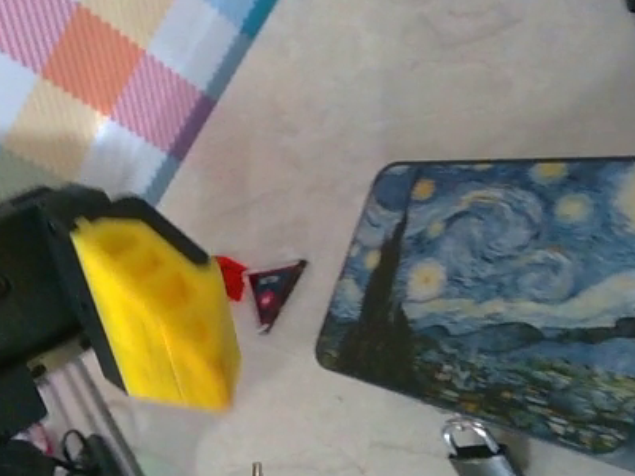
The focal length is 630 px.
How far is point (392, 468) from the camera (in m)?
0.385
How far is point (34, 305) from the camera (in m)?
0.192
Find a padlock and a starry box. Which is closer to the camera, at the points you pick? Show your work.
Padlock: pixel (484, 457), depth ~ 31.6 cm
Starry box: pixel (532, 303), depth ~ 27.7 cm
Comparison: 27.7 < 31.6
Closer to the camera: starry box
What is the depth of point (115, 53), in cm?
69.8
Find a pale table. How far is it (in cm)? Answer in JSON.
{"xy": [469, 42], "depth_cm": 46.1}
